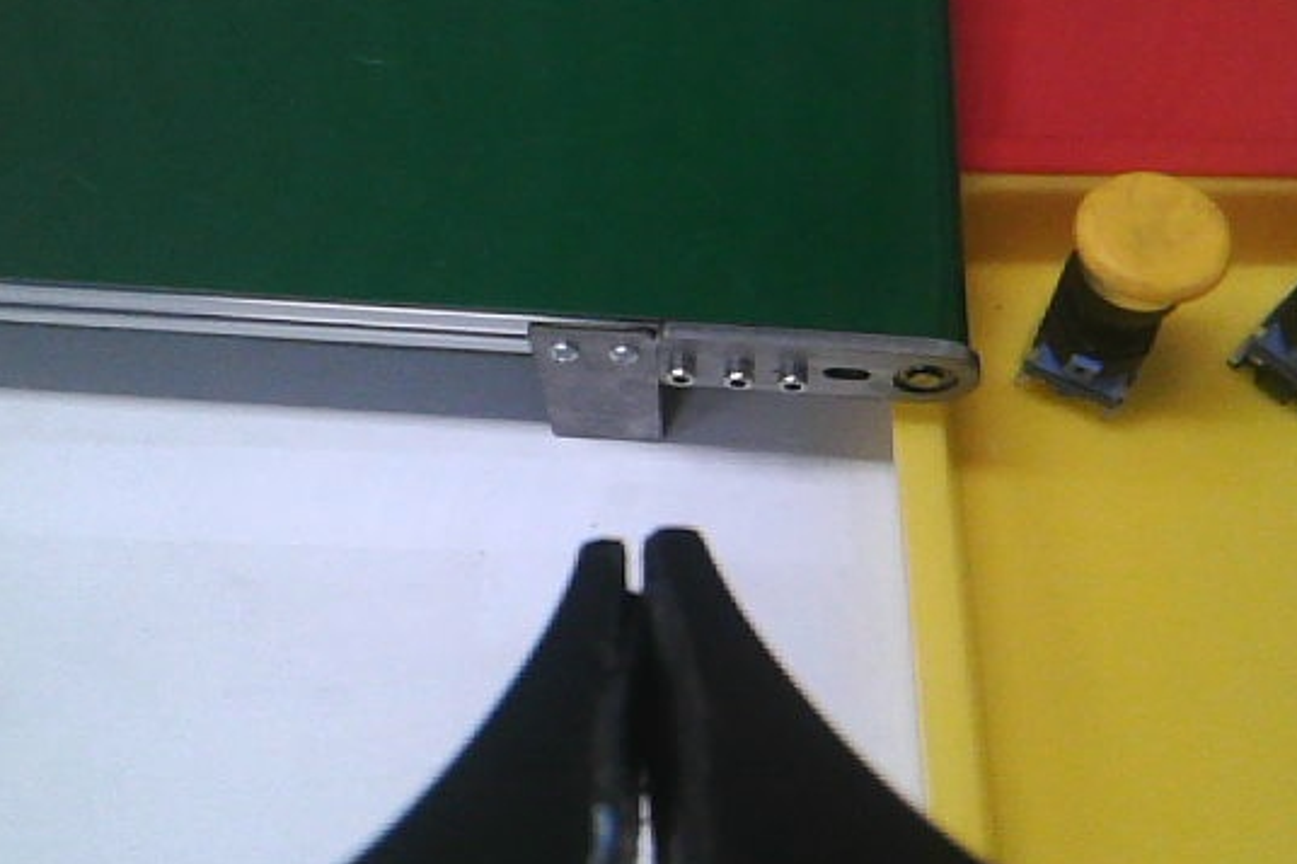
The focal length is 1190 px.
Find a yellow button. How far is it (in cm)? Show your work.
Location: (1153, 235)
Opposite edges: (1075, 240), (1228, 240)
Span in pixels = 1228 - 1075 = 153 px
Physical span ~ 3.7 cm
Distance from the camera = focal length * physical span / span in pixels = 1190 * 3.7 / 153 = 28.8 cm
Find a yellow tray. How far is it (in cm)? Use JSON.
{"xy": [1162, 591], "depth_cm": 33.1}
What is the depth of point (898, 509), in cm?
34.7
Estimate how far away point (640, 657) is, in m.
0.089
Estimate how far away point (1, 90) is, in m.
0.340
